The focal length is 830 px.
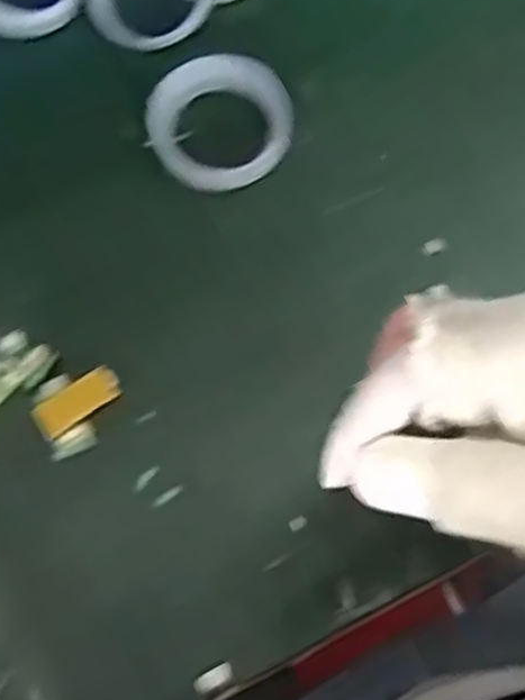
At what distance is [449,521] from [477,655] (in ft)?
0.747

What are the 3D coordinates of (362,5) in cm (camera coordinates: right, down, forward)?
(5.4, -18.5, 43.4)

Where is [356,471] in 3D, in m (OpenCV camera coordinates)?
(0.029, 0.037, 0.258)

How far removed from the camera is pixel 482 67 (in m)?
0.436

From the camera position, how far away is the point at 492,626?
1.447ft

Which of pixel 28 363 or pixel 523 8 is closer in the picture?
pixel 28 363

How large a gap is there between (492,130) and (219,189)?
6.50 inches

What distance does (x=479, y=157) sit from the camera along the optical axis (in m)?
0.445

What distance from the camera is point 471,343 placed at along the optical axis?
0.245 meters

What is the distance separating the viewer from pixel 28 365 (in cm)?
35.6

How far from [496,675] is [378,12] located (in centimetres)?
33.8

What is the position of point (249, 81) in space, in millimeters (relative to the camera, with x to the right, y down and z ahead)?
(-6, -125, 381)

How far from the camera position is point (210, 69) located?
38.0 centimetres

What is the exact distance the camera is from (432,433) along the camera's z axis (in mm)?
255

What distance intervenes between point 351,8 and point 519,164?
12.5 centimetres

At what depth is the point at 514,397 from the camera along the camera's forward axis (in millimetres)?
243

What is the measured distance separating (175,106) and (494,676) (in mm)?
303

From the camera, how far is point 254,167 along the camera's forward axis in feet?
1.253
